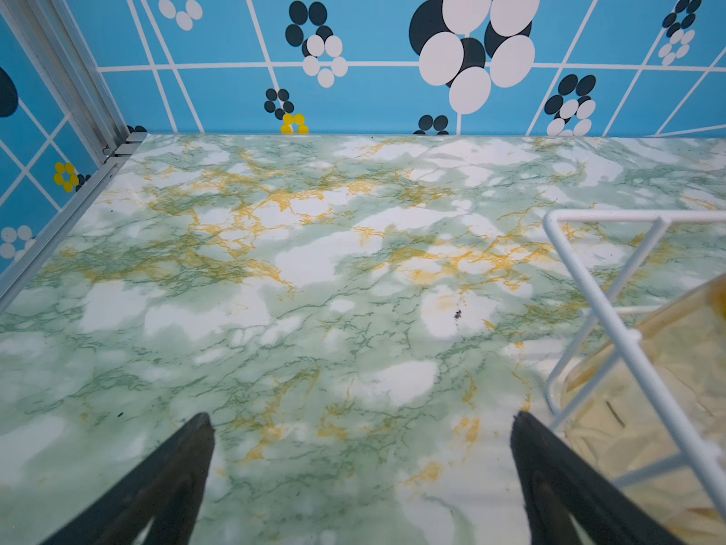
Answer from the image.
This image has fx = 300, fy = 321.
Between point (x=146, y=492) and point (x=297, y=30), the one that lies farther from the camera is point (x=297, y=30).
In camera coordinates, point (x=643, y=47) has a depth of 14.6in.
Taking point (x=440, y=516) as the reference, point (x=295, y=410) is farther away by 1.0in.
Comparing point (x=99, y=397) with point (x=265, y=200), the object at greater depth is point (x=265, y=200).
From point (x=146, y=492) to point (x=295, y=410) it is 4.6in.
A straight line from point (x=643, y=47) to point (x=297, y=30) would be 17.1in long.
